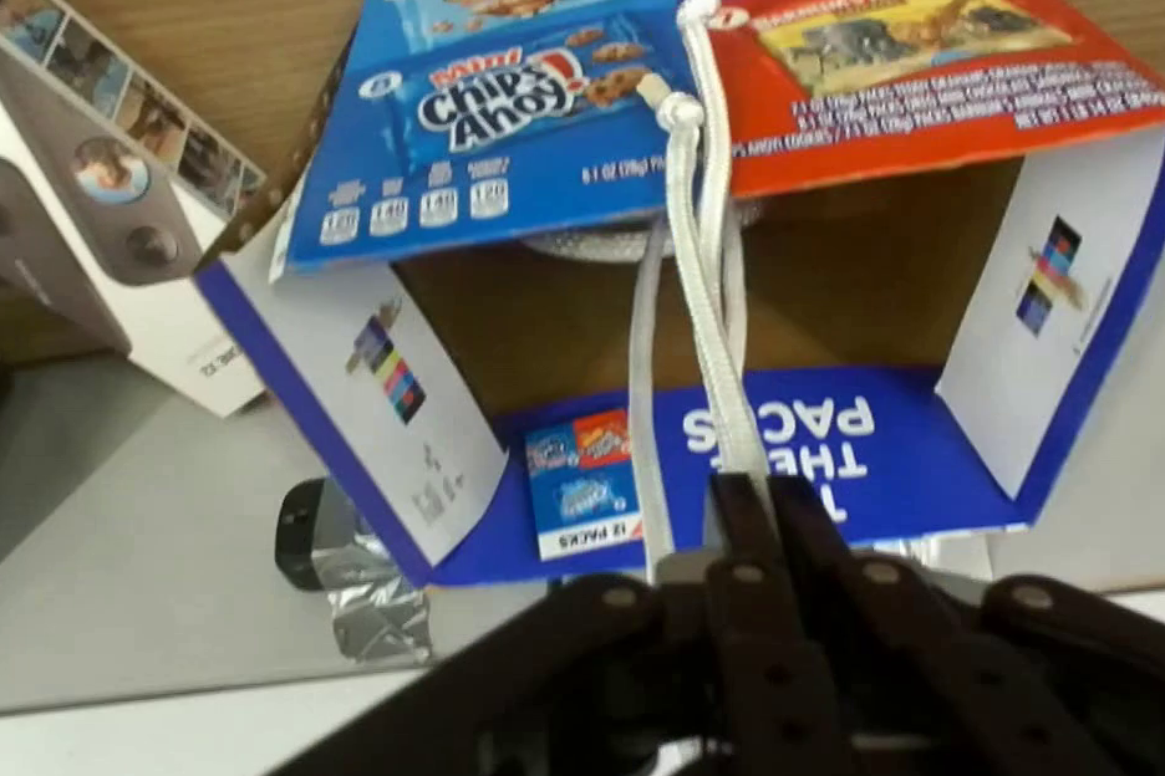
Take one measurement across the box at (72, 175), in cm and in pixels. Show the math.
Real size ≈ 12.4 cm
Edge pixels: (6, 280), (141, 68)
Size in pixels = √((141 - 6)² + (280 - 68)²) = 251 px
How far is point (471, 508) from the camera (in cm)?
35.5
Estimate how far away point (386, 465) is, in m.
0.311
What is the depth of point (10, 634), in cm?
44.2
